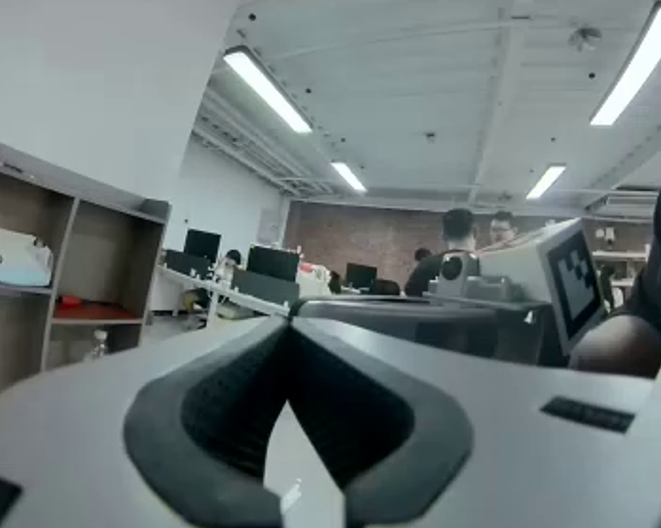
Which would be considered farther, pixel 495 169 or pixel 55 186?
pixel 495 169

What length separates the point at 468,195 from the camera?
5.043 meters

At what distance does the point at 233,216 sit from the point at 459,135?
11.798 ft

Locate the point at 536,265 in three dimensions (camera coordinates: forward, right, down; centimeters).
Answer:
(15.4, 11.9, 0.7)

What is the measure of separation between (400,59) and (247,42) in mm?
1396

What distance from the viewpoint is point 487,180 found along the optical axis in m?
4.616

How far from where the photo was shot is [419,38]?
1.759 metres

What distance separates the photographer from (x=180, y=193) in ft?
11.695

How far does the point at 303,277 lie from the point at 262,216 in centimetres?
205.6

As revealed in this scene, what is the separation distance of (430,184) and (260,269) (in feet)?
11.064

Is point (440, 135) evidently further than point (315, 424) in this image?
Yes

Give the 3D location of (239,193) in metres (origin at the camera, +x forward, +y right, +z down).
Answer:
(4.587, -1.544, -1.159)

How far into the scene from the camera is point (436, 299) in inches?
7.94

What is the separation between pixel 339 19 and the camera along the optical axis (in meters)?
1.644

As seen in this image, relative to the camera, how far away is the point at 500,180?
4.529 metres

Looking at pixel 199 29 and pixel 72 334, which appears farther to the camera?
pixel 199 29

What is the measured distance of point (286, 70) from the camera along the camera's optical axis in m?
2.339
